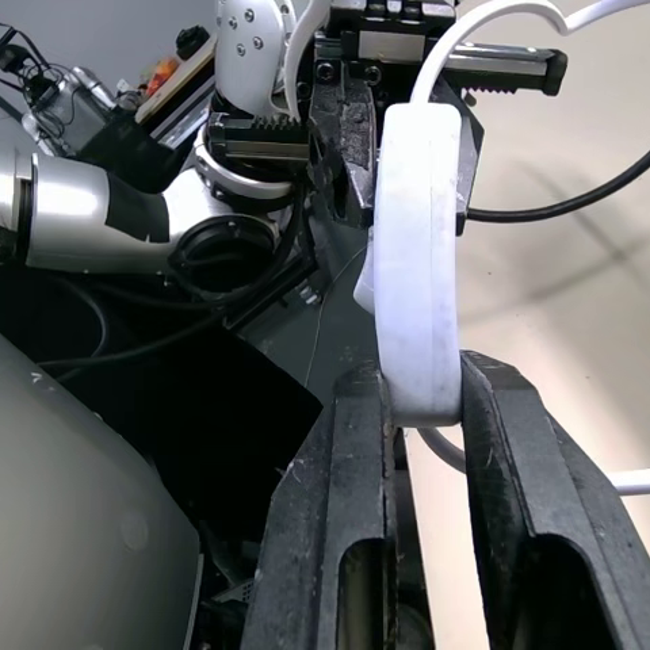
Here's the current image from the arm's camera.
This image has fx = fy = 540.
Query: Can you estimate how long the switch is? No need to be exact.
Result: about 6 cm
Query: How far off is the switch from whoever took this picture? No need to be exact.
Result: about 9 cm
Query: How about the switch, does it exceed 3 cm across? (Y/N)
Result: N
